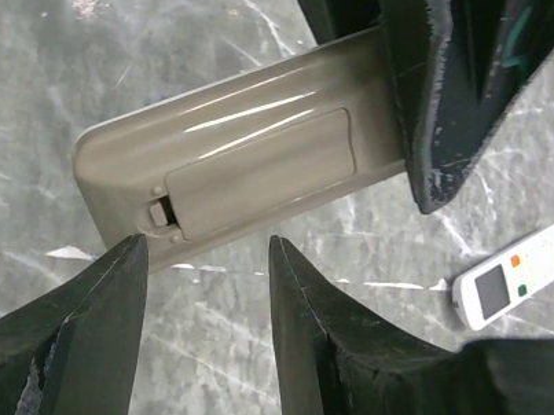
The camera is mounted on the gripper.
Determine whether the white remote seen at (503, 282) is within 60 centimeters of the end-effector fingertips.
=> yes
